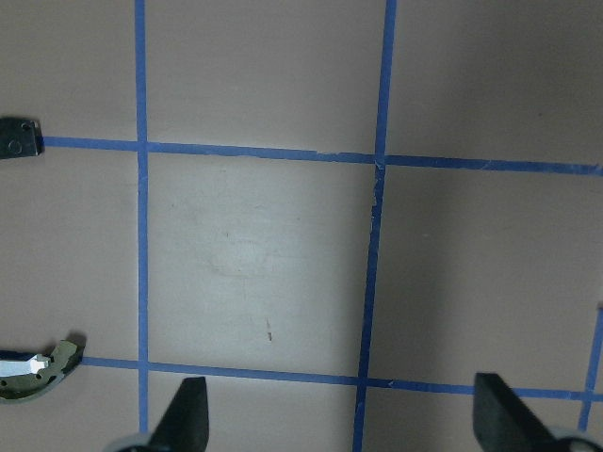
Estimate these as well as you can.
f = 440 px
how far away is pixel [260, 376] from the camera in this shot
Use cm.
Roughly 48.2 cm.
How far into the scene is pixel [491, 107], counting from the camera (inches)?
The camera is 16.6 in from pixel [491, 107].
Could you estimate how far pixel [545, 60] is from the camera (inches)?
Roughly 16.3 in.
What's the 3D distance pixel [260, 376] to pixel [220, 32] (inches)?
~14.1 in
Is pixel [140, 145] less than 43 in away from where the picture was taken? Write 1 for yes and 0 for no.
1
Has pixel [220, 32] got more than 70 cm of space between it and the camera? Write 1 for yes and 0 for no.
0
